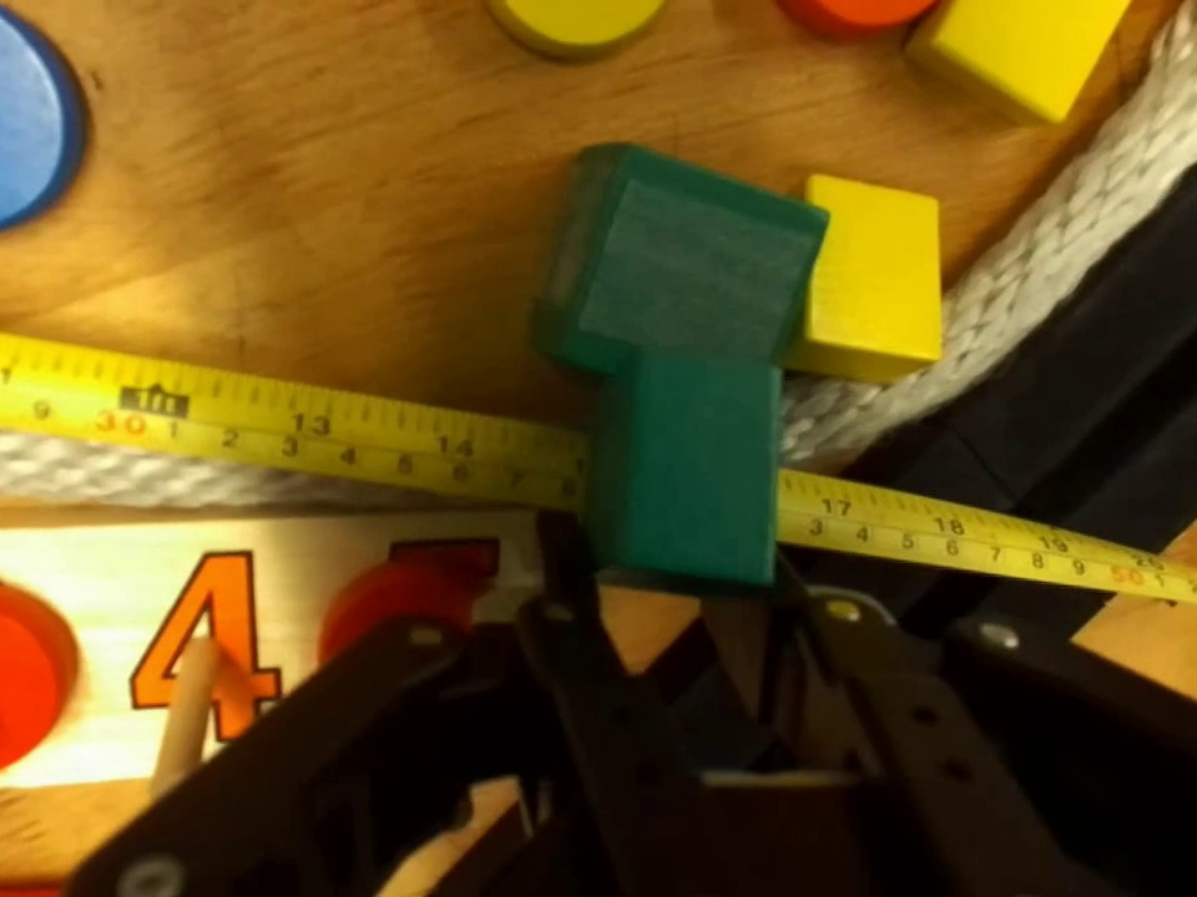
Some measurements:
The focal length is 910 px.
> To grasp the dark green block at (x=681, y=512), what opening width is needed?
approx. 2.9 cm
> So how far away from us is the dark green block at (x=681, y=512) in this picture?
approx. 13.3 cm
